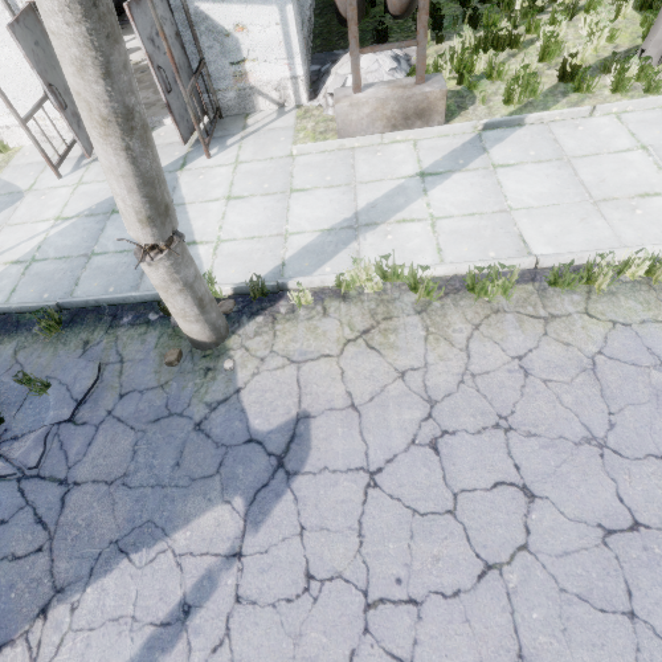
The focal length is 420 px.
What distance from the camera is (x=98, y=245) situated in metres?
6.32

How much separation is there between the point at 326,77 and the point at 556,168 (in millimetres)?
4805

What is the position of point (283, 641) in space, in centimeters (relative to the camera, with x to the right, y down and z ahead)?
(-36, 230, 314)

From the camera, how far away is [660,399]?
3.93m

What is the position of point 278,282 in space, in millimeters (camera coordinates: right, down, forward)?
(-653, -599, 5183)

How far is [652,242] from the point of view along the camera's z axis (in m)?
5.03

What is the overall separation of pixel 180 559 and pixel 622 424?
157 inches

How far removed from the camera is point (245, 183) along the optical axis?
6825mm

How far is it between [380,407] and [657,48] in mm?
7795

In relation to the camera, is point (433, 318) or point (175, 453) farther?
point (433, 318)

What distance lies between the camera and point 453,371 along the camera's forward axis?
433cm

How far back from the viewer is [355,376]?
443 cm

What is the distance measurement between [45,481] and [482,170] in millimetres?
6686

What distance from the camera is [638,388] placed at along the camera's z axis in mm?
4011

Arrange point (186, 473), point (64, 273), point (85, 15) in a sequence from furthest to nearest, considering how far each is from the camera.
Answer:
point (64, 273) > point (186, 473) > point (85, 15)

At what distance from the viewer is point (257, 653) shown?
3113 mm

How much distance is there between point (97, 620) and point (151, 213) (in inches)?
130

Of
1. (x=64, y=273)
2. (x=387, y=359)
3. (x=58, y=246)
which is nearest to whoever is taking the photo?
(x=387, y=359)

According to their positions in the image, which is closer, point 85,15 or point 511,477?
point 85,15

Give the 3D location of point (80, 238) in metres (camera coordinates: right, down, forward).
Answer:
(-3.96, -1.46, 6.49)

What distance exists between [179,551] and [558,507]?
10.4 ft

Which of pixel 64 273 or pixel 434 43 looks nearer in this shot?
pixel 64 273

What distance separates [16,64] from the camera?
7.52 m
